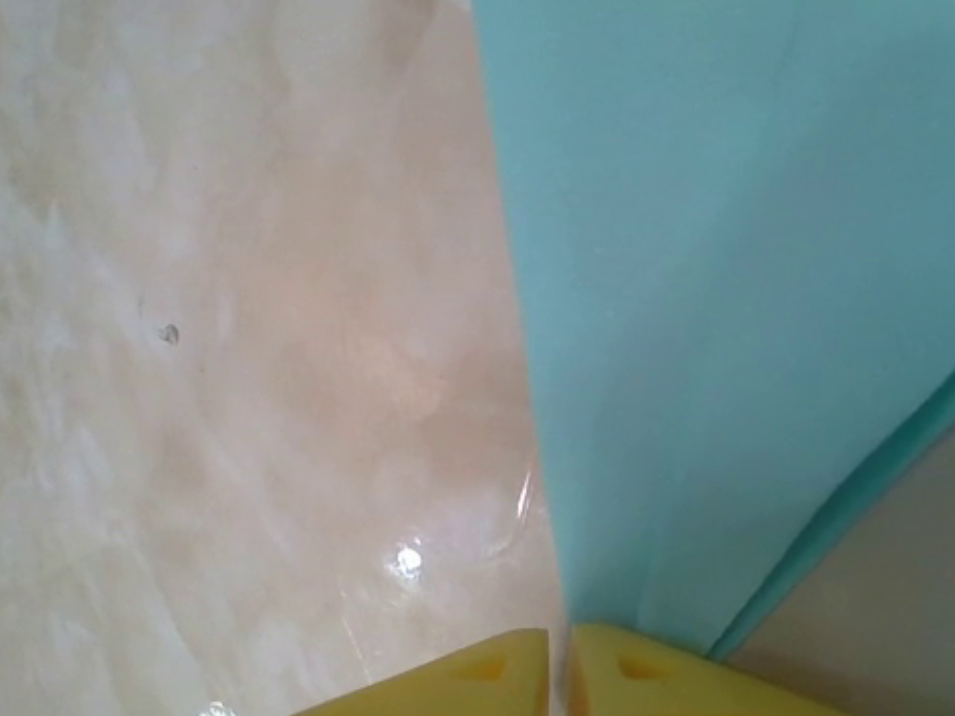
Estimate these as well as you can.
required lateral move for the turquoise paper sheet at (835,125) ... right
